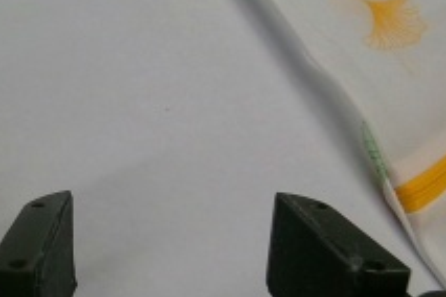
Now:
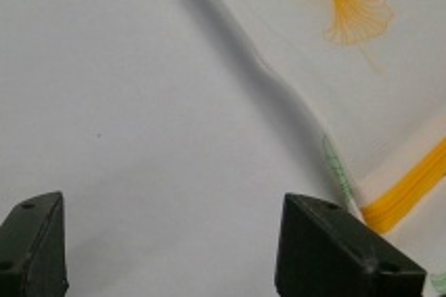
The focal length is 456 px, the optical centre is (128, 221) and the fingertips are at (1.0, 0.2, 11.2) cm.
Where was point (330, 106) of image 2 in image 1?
[368, 99]
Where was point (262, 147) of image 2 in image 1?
[306, 130]
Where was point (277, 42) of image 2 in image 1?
[321, 43]
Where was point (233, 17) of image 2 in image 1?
[282, 20]
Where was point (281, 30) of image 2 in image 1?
[325, 33]
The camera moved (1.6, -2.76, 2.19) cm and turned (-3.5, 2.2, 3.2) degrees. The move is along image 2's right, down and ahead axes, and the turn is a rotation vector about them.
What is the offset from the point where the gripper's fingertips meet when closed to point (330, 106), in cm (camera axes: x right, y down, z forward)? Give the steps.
Match in image 1: (368, 99)
Lens distortion: small
Without the rotation = (368, 99) rotated by (3.5, -2.2, -3.2) degrees = (343, 58)
Shift in y = 58 - 106 = -48 px
Pixels from centre = 58 - 221 = -163 px
Depth = (focal length × move down - pixels from centre × move ahead) / shift = (456 × (-2.76) - (-163) × 2.19) / (-48) = (-1258.56 - (-356.97)) / (-48) = -901.59 / (-48) = 18.8 cm
Right of the camera = (x - centre x) × depth / focal length = (330 - 128) × 18.8 / 456 = 8.3 cm
Down from the camera = (y - centre y) × depth / focal length = (106 - 221) × 18.8 / 456 = -4.7 cm
From the fingertips = (right, down, depth) - fingertips = (8.3, -4.7, 18.8) - (1.0, 0.2, 11.2) = (7.3, -4.9, 7.6) cm
Between the fingers? no
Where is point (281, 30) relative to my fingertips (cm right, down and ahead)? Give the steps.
Match in image 1: (325, 33)
Lens distortion: small
Without the rotation = (325, 33) rotated by (3.5, -2.2, -3.2) degrees = (298, -8)
Shift in y = -8 - 30 = -38 px
Pixels from centre = -8 - 221 = -229 px
Depth = (focal length × move down - pixels from centre × move ahead) / shift = (456 × (-2.76) - (-229) × 2.19) / (-38) = (-1258.56 - (-501.51)) / (-38) = -757.05 / (-38) = 19.9 cm
Right of the camera = (x - centre x) × depth / focal length = (281 - 128) × 19.9 / 456 = 6.7 cm
Down from the camera = (y - centre y) × depth / focal length = (30 - 221) × 19.9 / 456 = -8.3 cm
From the fingertips = (right, down, depth) - fingertips = (6.7, -8.3, 19.9) - (1.0, 0.2, 11.2) = (5.7, -8.5, 8.7) cm
Between the fingers? no
